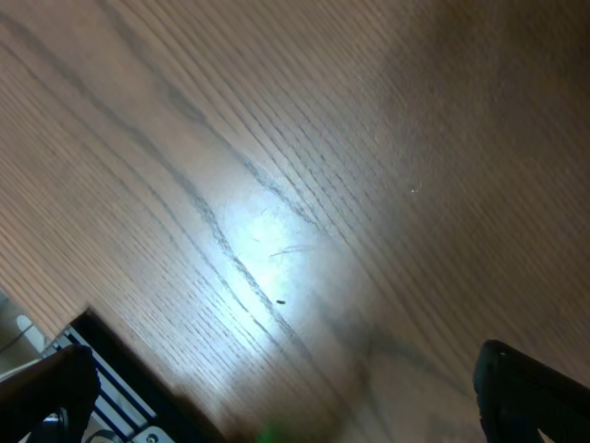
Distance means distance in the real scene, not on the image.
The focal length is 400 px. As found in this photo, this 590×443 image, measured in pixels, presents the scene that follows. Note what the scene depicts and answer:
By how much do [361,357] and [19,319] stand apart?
5.277 feet

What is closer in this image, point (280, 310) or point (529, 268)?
point (529, 268)

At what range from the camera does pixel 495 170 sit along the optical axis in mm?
232

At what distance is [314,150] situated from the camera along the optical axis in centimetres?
25.0

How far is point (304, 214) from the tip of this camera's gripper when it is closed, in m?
0.174

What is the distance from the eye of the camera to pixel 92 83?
0.266 metres

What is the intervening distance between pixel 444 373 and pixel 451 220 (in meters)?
0.110

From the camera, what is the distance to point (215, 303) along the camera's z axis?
300mm

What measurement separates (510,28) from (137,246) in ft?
0.904

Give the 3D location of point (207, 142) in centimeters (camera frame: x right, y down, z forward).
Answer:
(-5.8, -5.3, 26.2)

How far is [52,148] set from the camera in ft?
0.946

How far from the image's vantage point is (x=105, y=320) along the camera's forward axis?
0.329 metres

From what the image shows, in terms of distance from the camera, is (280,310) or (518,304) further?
(280,310)

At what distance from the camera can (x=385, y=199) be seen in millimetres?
250

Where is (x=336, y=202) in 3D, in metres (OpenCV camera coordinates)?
(0.026, -0.012, 0.257)

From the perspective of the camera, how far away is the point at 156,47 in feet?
0.819

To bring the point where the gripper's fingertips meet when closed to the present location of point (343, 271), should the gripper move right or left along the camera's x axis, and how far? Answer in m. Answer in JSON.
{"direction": "right", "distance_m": 0.038}

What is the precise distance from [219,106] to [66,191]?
0.471 feet

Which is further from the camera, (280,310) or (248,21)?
(280,310)

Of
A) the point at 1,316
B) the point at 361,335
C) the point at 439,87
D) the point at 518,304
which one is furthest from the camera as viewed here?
the point at 1,316

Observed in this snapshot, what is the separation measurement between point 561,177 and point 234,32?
205 mm

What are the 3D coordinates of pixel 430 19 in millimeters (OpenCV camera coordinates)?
(72, -108, 216)

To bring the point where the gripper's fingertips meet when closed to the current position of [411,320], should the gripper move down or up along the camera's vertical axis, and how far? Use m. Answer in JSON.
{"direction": "down", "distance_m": 0.032}

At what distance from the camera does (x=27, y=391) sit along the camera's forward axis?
0.225ft

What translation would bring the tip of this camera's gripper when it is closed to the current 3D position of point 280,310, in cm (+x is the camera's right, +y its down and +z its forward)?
(-0.5, 3.1, 19.5)

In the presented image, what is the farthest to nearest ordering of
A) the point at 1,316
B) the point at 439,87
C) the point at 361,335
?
1. the point at 1,316
2. the point at 361,335
3. the point at 439,87
